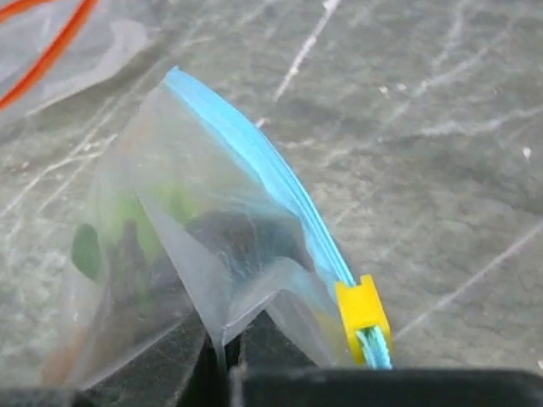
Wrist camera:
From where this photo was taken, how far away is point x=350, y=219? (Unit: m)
~0.315m
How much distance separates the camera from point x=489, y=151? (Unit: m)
~0.298m
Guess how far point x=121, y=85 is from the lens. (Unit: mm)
~452mm
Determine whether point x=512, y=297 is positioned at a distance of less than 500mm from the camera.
yes
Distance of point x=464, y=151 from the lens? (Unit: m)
~0.305m
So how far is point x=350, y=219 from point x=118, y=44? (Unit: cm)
~23.5cm
